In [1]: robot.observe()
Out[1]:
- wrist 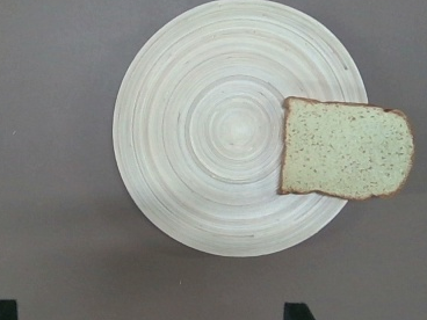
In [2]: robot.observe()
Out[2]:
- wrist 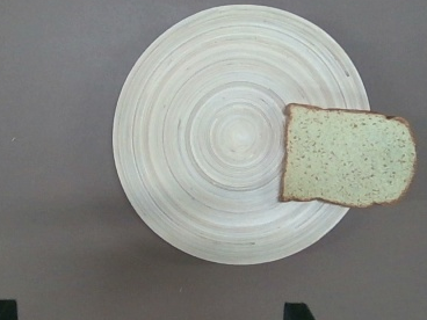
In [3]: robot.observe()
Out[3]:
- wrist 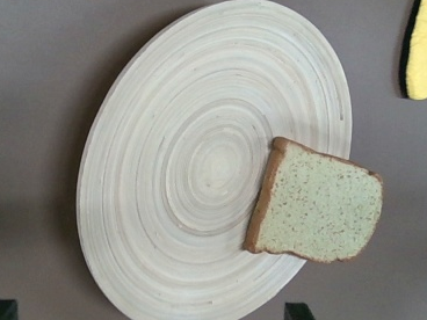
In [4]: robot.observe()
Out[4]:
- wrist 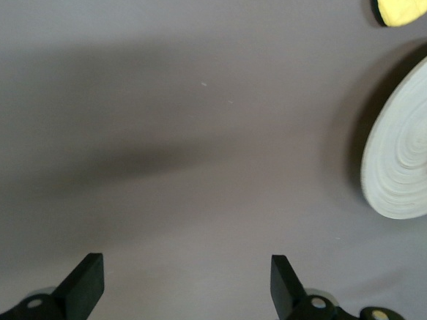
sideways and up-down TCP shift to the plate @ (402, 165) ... right: 323mm, then up: 17mm
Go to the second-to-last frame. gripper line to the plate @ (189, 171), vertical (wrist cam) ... up: 15mm
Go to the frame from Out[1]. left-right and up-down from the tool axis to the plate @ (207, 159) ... right: 41mm, then up: 6mm
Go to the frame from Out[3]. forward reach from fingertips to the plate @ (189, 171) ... 236mm
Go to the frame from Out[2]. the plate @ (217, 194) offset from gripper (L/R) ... right: 54mm
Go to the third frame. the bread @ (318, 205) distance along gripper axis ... 286mm
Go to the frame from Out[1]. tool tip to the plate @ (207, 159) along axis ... 386mm
